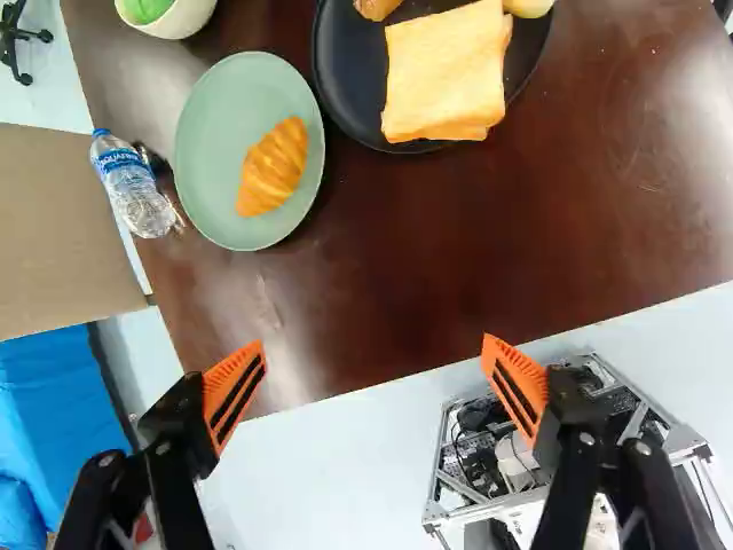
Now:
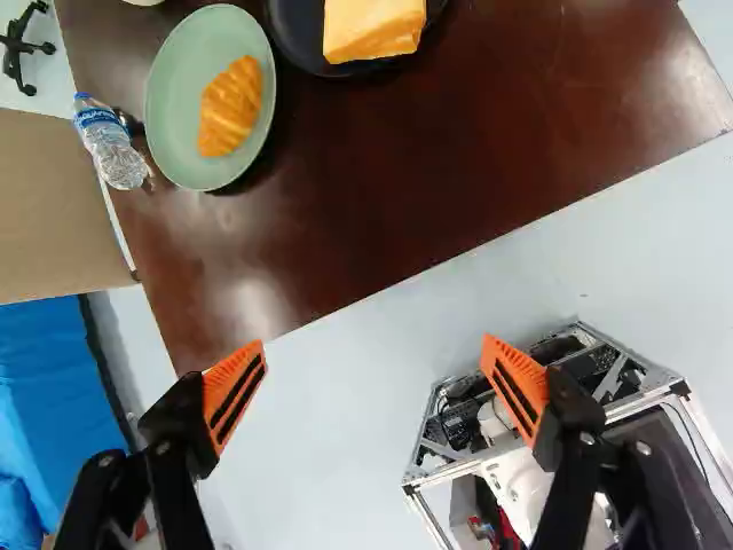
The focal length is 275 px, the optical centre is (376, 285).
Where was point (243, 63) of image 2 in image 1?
[289, 125]
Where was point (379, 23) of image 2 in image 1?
[451, 114]
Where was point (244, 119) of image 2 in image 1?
[288, 184]
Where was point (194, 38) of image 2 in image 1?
[229, 84]
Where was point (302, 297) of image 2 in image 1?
[338, 363]
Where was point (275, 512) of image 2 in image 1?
[279, 518]
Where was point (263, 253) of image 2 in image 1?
[302, 317]
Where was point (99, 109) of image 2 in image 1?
[121, 151]
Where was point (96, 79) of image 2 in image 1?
[114, 110]
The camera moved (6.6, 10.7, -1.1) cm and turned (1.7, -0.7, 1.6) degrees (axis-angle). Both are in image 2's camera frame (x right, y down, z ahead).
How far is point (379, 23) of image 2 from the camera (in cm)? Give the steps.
Match in image 1: (451, 114)
Lens distortion: small
With the camera's turn undone = (451, 114) rotated by (-1.7, 0.7, -1.6) degrees = (449, 123)
Parallax in y = 123 - 23 = 100 px
Pixels from centre = 123 - 285 = -162 px
Depth = (focal length * move down - pixels from centre * move ahead) / parallax = (275 * 10.7 - (-162) * (-1.1)) / 100 = (2942.5 - 178.2) / 100 = 2764.3 / 100 = 27.6 cm
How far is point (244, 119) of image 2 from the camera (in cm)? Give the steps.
Match in image 1: (288, 184)
Lens distortion: small
With the camera's turn undone = (288, 184) rotated by (-1.7, 0.7, -1.6) degrees = (290, 196)
Parallax in y = 196 - 119 = 77 px
Pixels from centre = 196 - 285 = -89 px
Depth = (focal length * move down - pixels from centre * move ahead) / parallax = (275 * 10.7 - (-89) * (-1.1)) / 77 = (2942.5 - 97.9) / 77 = 2844.6 / 77 = 36.9 cm
